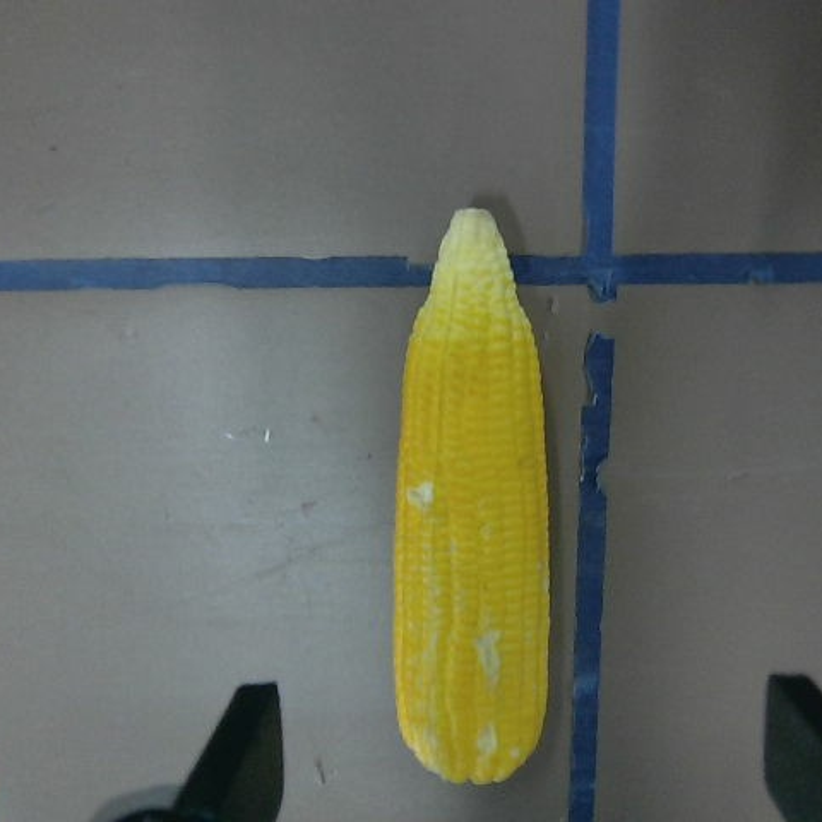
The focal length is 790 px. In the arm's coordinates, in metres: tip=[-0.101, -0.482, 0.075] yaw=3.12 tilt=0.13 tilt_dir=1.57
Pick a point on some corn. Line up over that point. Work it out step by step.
Corn: pixel (471, 540)
Where the gripper would land: (498, 549)
Offset right in the image ≈ -0.008 m
Offset up in the image ≈ 0.003 m
Image right, in the arm's axes = (cos(yaw), sin(yaw)) = (cos(3.12), sin(3.12)) = (-1.000, 0.022)
Image up, in the arm's axes = (-sin(yaw), cos(yaw)) = (-0.022, -1.000)
Move = offset right × image right + offset up × image up = -0.008 × (-1.000, 0.022) + 0.003 × (-0.022, -1.000) = (0.008, -0.003) m
Goal = tip + move = (-0.101, -0.482) + (0.008, -0.003) = (-0.093, -0.485) m
Distance to move = √(0.008² + (-0.003)²) = 0.009 m
Lined up already (within 0.02 m)? 0.009 < 0.02, so yes
